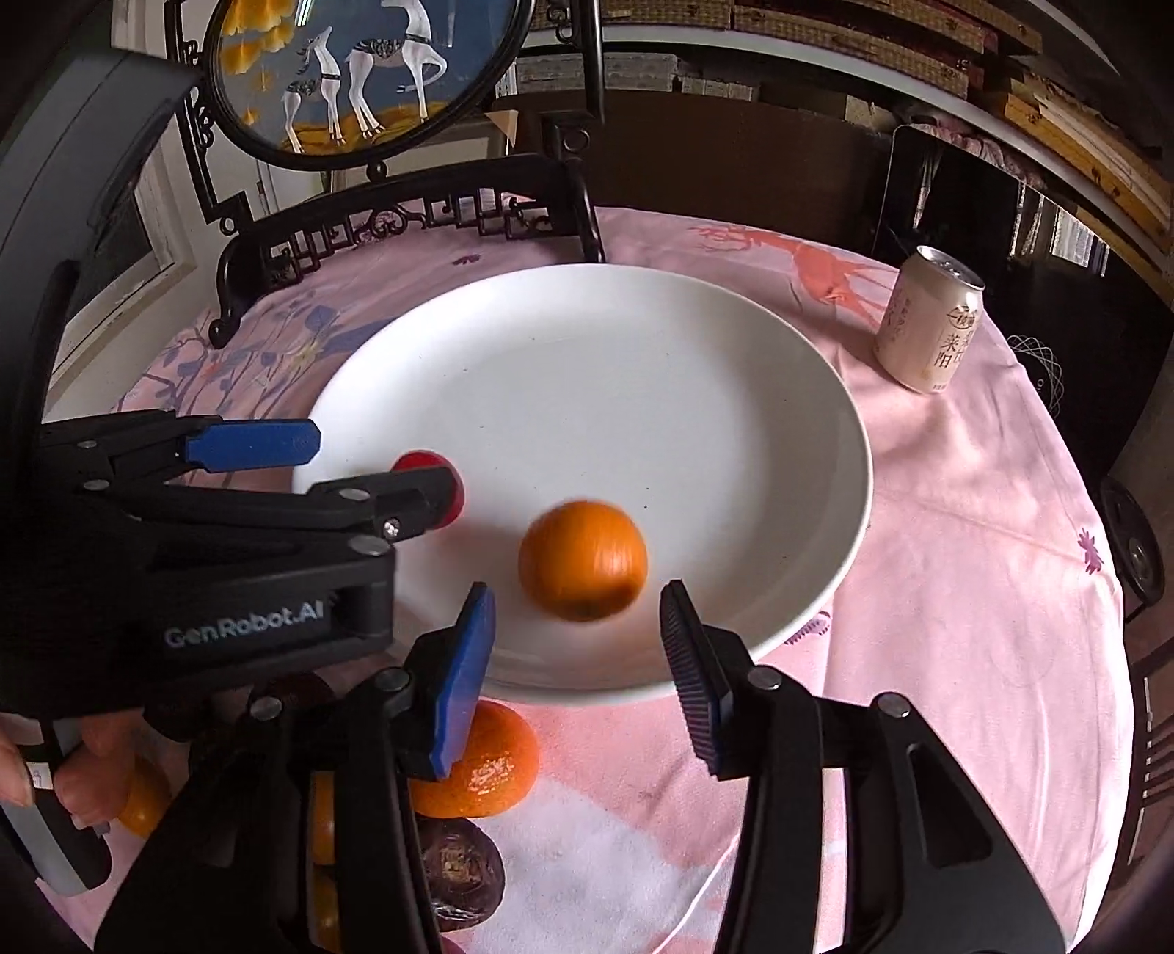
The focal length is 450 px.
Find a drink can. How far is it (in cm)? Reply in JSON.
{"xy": [935, 306], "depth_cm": 19.5}
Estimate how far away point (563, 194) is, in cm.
33.4
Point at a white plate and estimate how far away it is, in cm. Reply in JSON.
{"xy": [658, 395], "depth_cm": 22.7}
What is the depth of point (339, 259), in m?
0.395
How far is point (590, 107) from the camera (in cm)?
27.9
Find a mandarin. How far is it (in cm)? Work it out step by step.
Location: (580, 558)
Endpoints: (519, 561), (647, 561)
Span in pixels = 647 - 519 = 128 px
Physical span ≈ 3.8 cm
Depth = focal length · physical span / span in pixels = 450 · 3.8 / 128 = 13.4 cm
